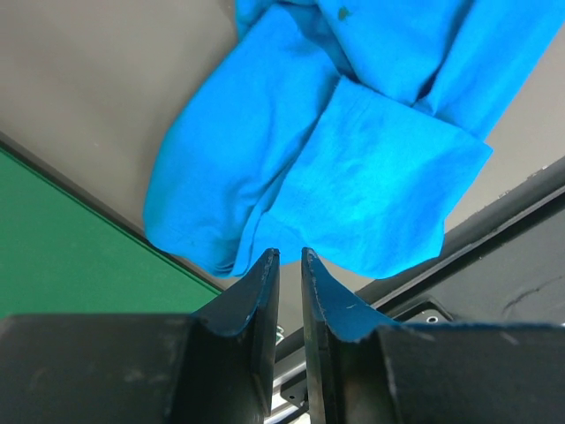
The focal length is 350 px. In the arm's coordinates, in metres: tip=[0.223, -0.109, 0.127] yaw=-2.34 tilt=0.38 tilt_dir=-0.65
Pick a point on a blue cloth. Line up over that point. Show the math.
Blue cloth: at (354, 141)
Where the gripper would land: (297, 178)
Error right in the image ≈ 0.035 m
Error up in the image ≈ 0.026 m
Image right, in the arm's axes = (cos(yaw), sin(yaw)) = (cos(-2.34), sin(-2.34)) = (-0.696, -0.718)
Image up, in the arm's axes = (-sin(yaw), cos(yaw)) = (0.718, -0.696)
Move = error right · image right + error up · image up = 0.035 · (-0.696, -0.718) + 0.026 · (0.718, -0.696) = (-0.006, -0.043) m
New position = tip + move = (0.223, -0.109) + (-0.006, -0.043) = (0.217, -0.152) m
Distance to move = √((-0.006)² + (-0.043)²) = 0.043 m
Lined up to begin with (within 0.02 m)? 0.043 ≥ 0.02, so no
